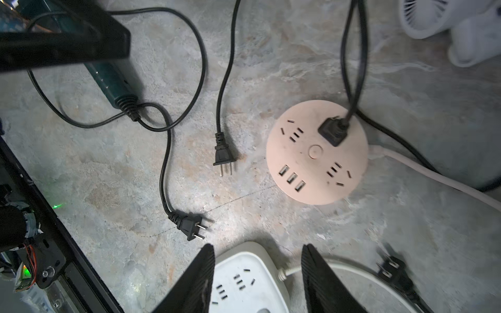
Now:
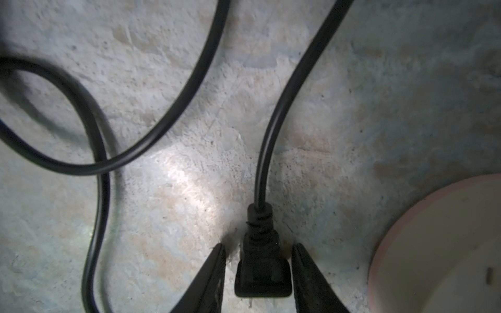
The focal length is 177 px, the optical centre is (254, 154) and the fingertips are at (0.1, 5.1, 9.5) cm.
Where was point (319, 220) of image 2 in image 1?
[245, 139]
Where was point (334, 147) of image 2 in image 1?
[244, 110]
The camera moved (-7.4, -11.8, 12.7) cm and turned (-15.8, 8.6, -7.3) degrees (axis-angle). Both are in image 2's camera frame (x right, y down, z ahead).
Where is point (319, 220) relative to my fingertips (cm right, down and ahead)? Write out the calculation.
Same point in image 1: (245, 139)
Lens distortion: small
Without the rotation = (245, 139) rotated by (15.8, -8.6, 7.3) degrees = (222, 84)
Shift in y = 84 − 220 = -136 px
Pixels from centre = 84 − 154 = -70 px
Depth = (focal length × move down − pixels from centre × move ahead) ÷ shift = (177 × (-11.8) − (-70) × 12.7) ÷ (-136) = (-2088.6 − (-889)) ÷ (-136) = -1199.6 ÷ (-136) = 8.8 cm
Right of the camera ≈ 3.3 cm
Down from the camera ≈ 3.0 cm
From the fingertips = (right, down, depth) − fingertips = (3.3, 3.0, 8.8) − (0.1, 5.1, 9.5) = (3.2, -2.1, -0.7) cm
Between the fingers? no
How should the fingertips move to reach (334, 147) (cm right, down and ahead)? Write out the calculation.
Same point in image 1: (244, 110)
Lens distortion: small
Without the rotation = (244, 110) rotated by (15.8, -8.6, 7.3) degrees = (224, 48)
Shift in x = 224 − 334 = -110 px
Pixels from centre = 224 − 254 = -30 px
Depth = (focal length × move right − pixels from centre × move ahead) ÷ shift = (177 × (-7.4) − (-30) × 12.7) ÷ (-110) = (-1309.8 − (-381)) ÷ (-110) = -928.8 ÷ (-110) = 8.4 cm
Right of the camera = (x − centre x) × depth ÷ focal length = (334 − 254) × 8.4 ÷ 177 = 3.8 cm
Down from the camera = (y − centre y) × depth ÷ focal length = (147 − 154) × 8.4 ÷ 177 = -0.3 cm
From the fingertips = (right, down, depth) − fingertips = (3.8, -0.3, 8.4) − (0.1, 5.1, 9.5) = (3.7, -5.4, -1.1) cm
Between the fingers? no
